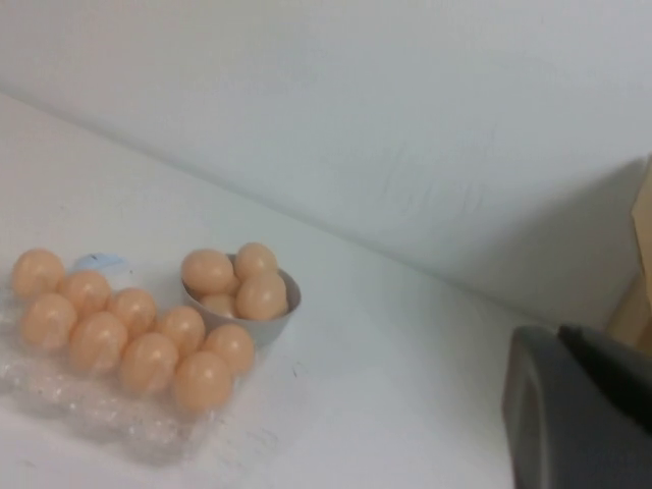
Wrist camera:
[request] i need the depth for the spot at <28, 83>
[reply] 35.6 in
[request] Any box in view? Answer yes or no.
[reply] yes
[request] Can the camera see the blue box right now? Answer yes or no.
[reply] no
